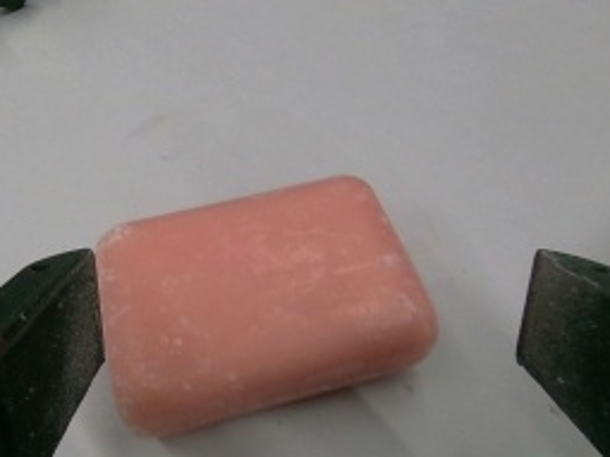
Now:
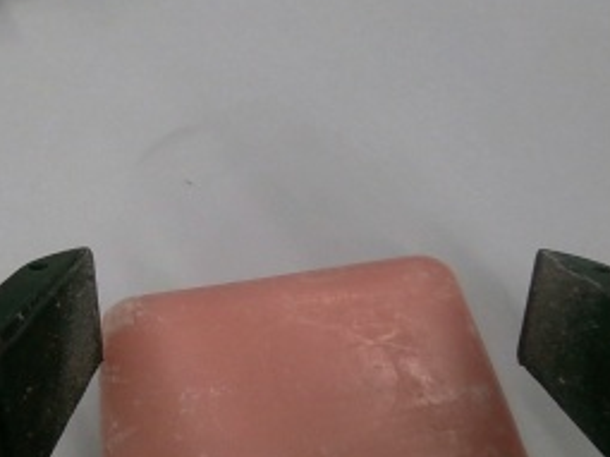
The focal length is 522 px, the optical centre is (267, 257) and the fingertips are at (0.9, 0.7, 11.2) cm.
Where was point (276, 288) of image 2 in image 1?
[232, 206]
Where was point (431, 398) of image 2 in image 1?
[354, 266]
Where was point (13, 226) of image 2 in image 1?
[20, 206]
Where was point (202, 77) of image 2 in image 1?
[170, 77]
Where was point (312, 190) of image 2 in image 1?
[265, 153]
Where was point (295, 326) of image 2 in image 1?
[247, 229]
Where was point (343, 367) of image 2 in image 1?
[285, 252]
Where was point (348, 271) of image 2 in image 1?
[287, 190]
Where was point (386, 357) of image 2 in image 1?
[318, 243]
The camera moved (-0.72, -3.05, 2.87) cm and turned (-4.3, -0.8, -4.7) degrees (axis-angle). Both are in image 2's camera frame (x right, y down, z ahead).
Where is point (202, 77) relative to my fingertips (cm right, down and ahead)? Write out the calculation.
Match in image 1: (170, 77)
Lens distortion: small
With the camera's turn undone = (170, 77) rotated by (4.3, 0.8, 4.7) degrees = (192, 25)
Shift in y = 25 - 77 = -52 px
Pixels from centre = 25 - 257 = -232 px
Depth = (focal length * move down - pixels from centre * move ahead) / shift = (522 * (-3.05) - (-232) * 2.87) / (-52) = (-1592.1 - (-665.84)) / (-52) = -926.26 / (-52) = 17.8 cm
Right of the camera = (x - centre x) * depth / focal length = (202 - 267) * 17.8 / 522 = -2.2 cm
Down from the camera = (y - centre y) * depth / focal length = (77 - 257) * 17.8 / 522 = -6.1 cm
Offset = (right, down, depth) - fingertips = (-2.2, -6.1, 17.8) - (0.9, 0.7, 11.2) = (-3.1, -6.8, 6.6) cm
Would closing now pinch that exact spot? no
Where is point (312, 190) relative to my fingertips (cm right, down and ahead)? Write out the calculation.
Match in image 1: (265, 153)
Lens distortion: small
With the camera's turn undone = (265, 153) rotated by (4.3, 0.8, 4.7) degrees = (283, 112)
Shift in y = 112 - 190 = -78 px
Pixels from centre = 112 - 257 = -145 px
Depth = (focal length * move down - pixels from centre * move ahead) / shift = (522 * (-3.05) - (-145) * 2.87) / (-78) = (-1592.1 - (-416.15)) / (-78) = -1175.95 / (-78) = 15.1 cm
Right of the camera = (x - centre x) * depth / focal length = (312 - 267) * 15.1 / 522 = 1.3 cm
Down from the camera = (y - centre y) * depth / focal length = (190 - 257) * 15.1 / 522 = -1.9 cm
Offset = (right, down, depth) - fingertips = (1.3, -1.9, 15.1) - (0.9, 0.7, 11.2) = (0.4, -2.6, 3.9) cm
Would closing now pinch that exact spot? no
